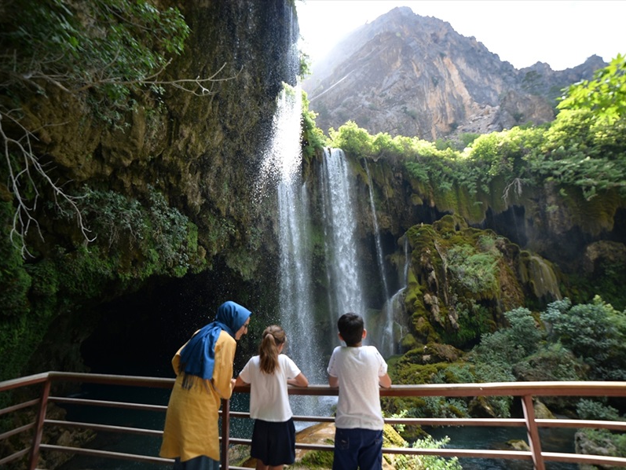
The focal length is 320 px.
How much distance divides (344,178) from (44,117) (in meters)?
12.7

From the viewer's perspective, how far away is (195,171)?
30.1 ft

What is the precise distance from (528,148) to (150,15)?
1889 cm

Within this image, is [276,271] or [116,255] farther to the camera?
[276,271]

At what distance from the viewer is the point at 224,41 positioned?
339 inches

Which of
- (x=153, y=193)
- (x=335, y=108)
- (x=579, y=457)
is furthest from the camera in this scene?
(x=335, y=108)

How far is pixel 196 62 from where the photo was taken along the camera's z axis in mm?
7653

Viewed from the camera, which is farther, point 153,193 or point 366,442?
point 153,193

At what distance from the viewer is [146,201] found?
7.73 m

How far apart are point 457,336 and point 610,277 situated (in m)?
8.16

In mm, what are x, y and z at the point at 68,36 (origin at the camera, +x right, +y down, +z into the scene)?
(-2333, -1894, 3042)

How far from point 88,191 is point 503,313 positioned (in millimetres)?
13400

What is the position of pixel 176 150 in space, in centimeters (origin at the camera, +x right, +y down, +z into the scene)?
(-345, -213, 804)

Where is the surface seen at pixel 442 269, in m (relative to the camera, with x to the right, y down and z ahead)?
(5.19, 1.40, 12.73)

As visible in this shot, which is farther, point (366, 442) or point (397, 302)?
point (397, 302)

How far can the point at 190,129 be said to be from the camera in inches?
316

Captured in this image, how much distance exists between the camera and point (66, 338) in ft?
29.3

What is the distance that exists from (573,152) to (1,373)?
21296 mm

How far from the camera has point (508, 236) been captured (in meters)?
17.0

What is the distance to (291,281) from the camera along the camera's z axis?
14.3 metres

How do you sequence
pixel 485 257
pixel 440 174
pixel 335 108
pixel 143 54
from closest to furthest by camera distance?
pixel 143 54 → pixel 485 257 → pixel 440 174 → pixel 335 108

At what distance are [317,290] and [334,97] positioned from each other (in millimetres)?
31796

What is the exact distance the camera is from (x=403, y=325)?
488 inches
